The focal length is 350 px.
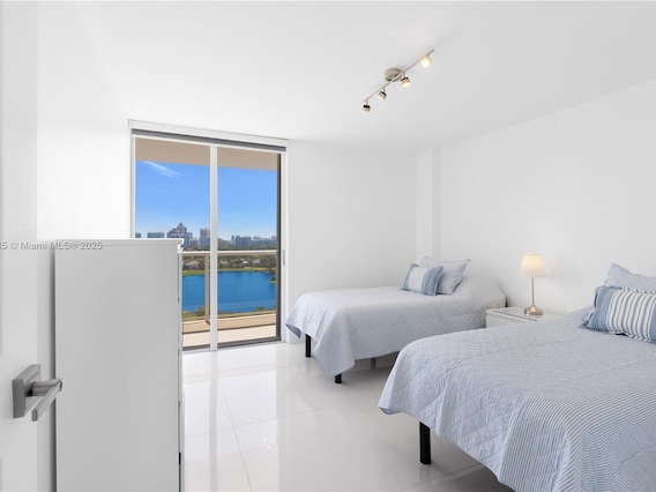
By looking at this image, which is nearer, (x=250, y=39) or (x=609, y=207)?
(x=250, y=39)

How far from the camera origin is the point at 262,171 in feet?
16.4

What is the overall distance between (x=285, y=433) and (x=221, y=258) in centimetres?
260

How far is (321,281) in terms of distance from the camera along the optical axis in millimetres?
4702

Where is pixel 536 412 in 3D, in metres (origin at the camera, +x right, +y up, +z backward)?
(0.83, -0.67, -1.42)

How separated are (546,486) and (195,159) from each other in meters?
4.47

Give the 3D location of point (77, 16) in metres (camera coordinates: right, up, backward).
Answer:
(-1.38, 1.26, -1.92)

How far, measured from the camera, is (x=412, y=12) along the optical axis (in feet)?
6.60

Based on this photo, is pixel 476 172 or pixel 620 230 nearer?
pixel 620 230

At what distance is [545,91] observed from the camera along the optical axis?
121 inches

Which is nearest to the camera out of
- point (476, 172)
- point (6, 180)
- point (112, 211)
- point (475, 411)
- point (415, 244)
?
point (6, 180)

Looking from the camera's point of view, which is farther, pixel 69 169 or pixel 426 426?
pixel 426 426

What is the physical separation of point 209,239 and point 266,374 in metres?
1.79

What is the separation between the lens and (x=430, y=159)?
16.6ft

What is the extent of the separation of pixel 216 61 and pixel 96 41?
0.73 meters

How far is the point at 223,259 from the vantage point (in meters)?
4.55

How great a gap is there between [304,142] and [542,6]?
3.01 meters

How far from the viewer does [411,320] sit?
11.2ft

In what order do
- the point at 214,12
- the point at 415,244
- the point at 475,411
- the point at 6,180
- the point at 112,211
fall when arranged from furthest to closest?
1. the point at 415,244
2. the point at 112,211
3. the point at 214,12
4. the point at 475,411
5. the point at 6,180

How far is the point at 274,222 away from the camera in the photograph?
4729 mm

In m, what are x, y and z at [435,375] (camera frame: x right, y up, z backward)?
(0.58, -0.70, -1.91)

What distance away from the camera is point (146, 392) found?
63.2 inches

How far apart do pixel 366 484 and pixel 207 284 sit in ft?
10.4
